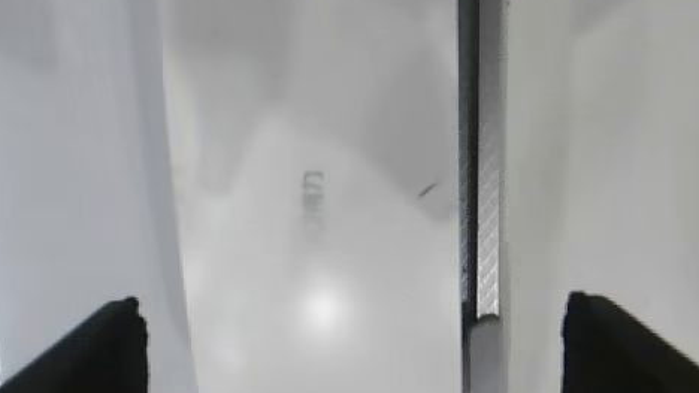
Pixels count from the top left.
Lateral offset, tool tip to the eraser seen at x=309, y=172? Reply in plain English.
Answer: 8 millimetres left or so.
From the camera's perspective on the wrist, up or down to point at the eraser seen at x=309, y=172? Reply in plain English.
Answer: Shift up.
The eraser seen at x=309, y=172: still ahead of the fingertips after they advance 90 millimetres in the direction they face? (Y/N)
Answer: N
